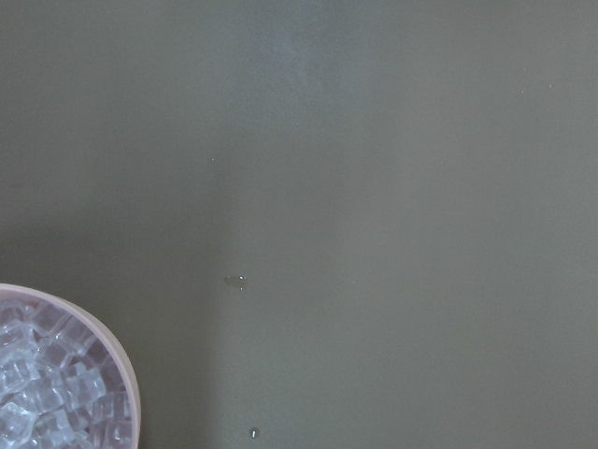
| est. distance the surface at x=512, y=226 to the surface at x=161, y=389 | 14.3 in. |
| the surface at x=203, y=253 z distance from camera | 15.6 in. |
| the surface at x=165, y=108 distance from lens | 16.0 in. |
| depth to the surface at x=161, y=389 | 15.0 in. |
